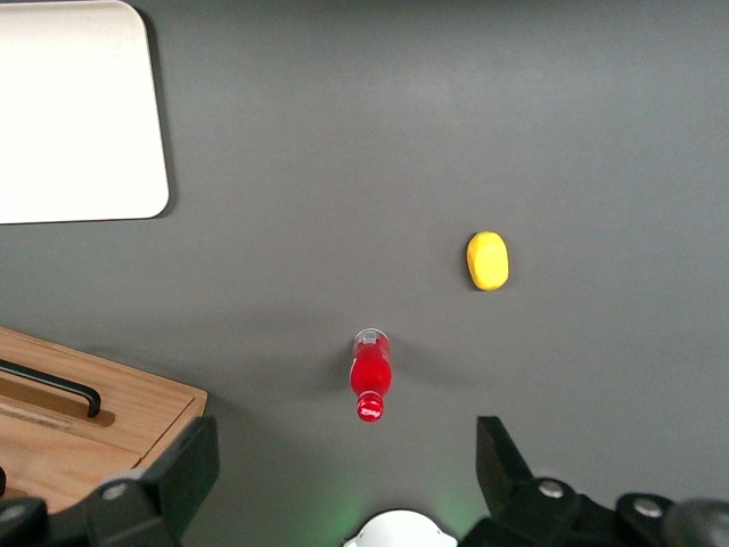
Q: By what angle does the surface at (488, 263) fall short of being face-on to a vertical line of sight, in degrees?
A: 3
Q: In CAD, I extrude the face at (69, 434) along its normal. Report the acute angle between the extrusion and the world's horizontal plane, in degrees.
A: 5
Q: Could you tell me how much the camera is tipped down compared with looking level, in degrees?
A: 77
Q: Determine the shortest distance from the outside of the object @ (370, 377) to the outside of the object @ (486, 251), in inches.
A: 6
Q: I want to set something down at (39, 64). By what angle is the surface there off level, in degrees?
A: 0
